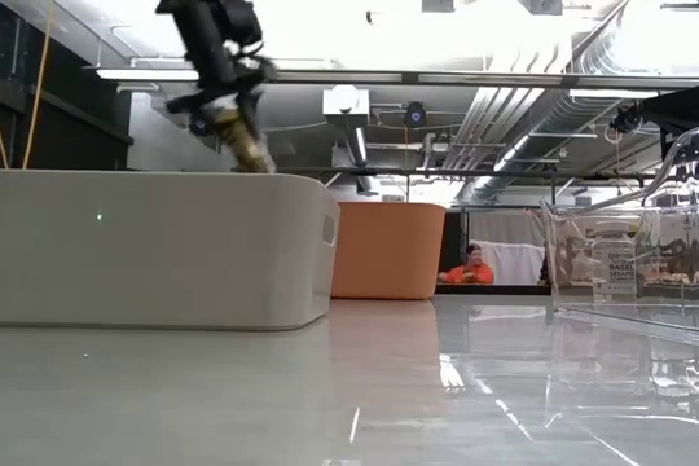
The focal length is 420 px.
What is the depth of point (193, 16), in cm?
59.5
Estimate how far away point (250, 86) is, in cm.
60.9
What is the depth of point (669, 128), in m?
0.38
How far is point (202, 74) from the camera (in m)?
0.62
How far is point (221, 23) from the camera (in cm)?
64.3
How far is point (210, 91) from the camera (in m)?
0.66
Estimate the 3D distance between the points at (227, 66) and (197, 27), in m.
0.06
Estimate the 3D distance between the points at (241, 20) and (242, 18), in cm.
0.4
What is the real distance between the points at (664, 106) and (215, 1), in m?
0.62
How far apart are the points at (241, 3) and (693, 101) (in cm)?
63.8
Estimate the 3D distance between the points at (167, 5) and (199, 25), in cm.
4.4
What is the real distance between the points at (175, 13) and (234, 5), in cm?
9.5
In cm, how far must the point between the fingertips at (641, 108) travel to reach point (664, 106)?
1.7
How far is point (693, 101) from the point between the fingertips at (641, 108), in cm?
3.8
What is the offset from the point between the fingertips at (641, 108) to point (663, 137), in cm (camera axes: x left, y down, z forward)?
-7.4, 0.7, 8.5
